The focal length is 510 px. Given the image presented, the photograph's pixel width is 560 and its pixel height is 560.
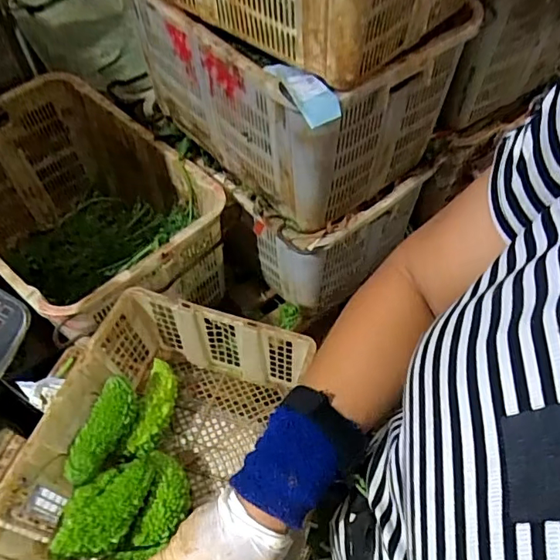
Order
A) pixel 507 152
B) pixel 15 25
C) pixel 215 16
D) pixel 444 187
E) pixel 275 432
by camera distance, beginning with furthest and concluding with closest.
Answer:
pixel 15 25, pixel 444 187, pixel 215 16, pixel 275 432, pixel 507 152

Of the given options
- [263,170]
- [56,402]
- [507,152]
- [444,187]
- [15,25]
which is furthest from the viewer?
[15,25]

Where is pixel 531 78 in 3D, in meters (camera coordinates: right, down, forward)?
(0.641, -0.498, 1.376)

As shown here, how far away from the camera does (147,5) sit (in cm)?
108.9

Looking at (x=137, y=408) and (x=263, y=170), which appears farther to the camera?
(x=263, y=170)

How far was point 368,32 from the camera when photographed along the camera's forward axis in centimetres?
83.8

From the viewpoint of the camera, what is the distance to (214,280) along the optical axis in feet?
4.49

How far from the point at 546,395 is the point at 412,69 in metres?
0.87

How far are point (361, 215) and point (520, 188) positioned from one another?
2.993 feet

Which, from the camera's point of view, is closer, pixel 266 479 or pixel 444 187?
pixel 266 479

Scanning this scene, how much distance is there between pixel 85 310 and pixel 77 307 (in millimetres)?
17

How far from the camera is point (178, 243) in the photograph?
1111mm

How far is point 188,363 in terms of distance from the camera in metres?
0.99

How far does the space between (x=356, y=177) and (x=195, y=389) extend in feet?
1.81

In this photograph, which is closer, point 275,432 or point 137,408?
point 275,432

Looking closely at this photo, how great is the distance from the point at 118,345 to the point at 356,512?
0.64 meters

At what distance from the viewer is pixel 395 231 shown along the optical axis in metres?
1.37

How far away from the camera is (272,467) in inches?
13.46

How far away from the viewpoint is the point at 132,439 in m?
0.83

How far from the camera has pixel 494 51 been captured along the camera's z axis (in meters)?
1.22

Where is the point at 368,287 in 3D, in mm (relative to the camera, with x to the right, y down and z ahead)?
(71, 8, 407)

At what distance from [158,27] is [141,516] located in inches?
36.55

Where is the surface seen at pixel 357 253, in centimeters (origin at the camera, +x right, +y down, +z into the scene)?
(19.7, -5.8, 131.2)
